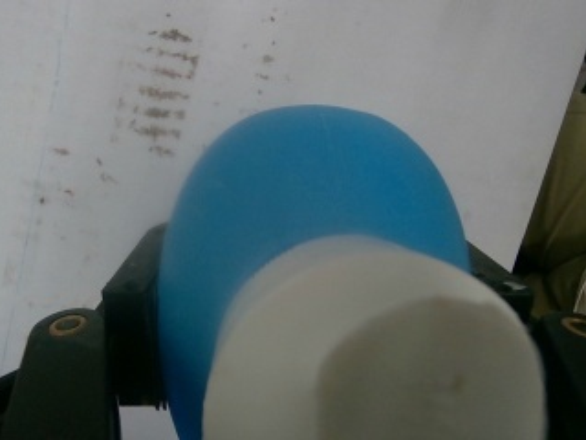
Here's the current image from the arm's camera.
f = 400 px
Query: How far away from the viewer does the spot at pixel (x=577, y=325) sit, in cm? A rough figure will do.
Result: Roughly 7 centimetres.
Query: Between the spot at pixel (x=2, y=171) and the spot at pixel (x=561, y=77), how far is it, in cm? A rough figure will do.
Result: Roughly 34 centimetres.
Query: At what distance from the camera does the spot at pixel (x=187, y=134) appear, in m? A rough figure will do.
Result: Roughly 0.23 metres.
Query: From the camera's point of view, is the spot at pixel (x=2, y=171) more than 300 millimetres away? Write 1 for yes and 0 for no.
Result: 0
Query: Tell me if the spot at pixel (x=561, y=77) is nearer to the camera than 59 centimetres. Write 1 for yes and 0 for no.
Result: 1
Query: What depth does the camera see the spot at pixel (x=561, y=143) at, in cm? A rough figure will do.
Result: Roughly 39 centimetres.
